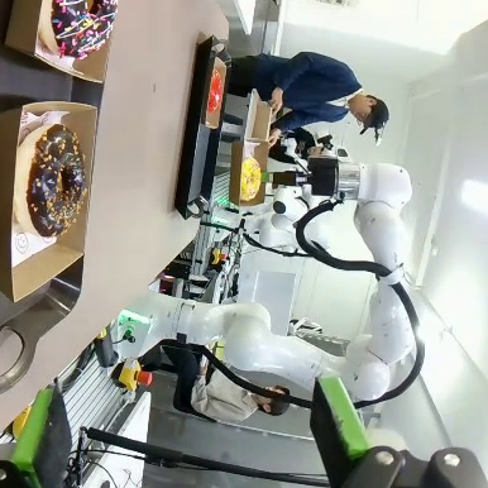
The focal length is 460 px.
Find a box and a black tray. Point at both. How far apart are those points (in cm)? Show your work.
Box: at (15, 274), depth ≈ 34.0 cm
Black tray: at (201, 139), depth ≈ 97.6 cm
Offset in the image plane ≈ 28.9 cm
Depth offset = 97.6 − 34.0 = 63.6 cm
Straight-line distance = √(offset in the image plane² + depth offset²) = √(28.9² + 63.6²) = 69.9 cm
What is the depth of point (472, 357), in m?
2.916
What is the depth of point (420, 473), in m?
0.090
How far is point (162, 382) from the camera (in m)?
4.032
